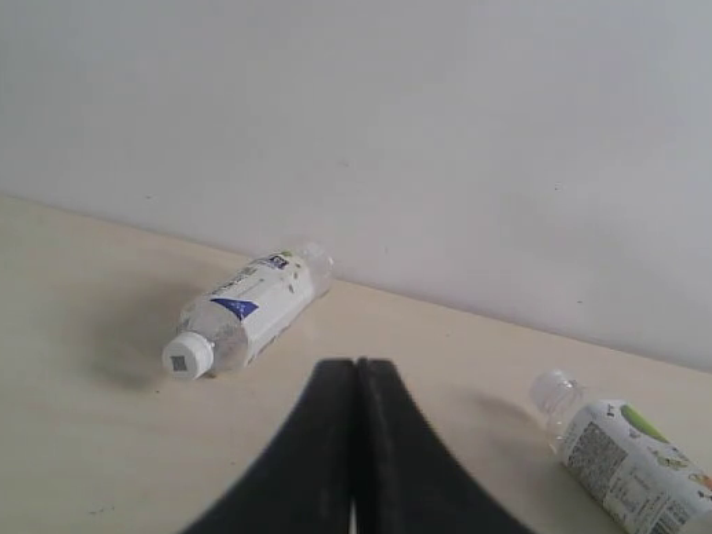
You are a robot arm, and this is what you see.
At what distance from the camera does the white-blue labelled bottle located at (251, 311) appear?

Around 48.8 centimetres.

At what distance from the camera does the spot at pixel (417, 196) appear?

Around 69.4 centimetres.

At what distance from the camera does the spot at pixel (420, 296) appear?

Around 75.7 centimetres.

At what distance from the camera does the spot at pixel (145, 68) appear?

Around 58.9 centimetres.

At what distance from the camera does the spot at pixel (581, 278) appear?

Around 78.0 centimetres.

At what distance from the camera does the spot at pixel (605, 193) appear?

Around 72.7 centimetres.

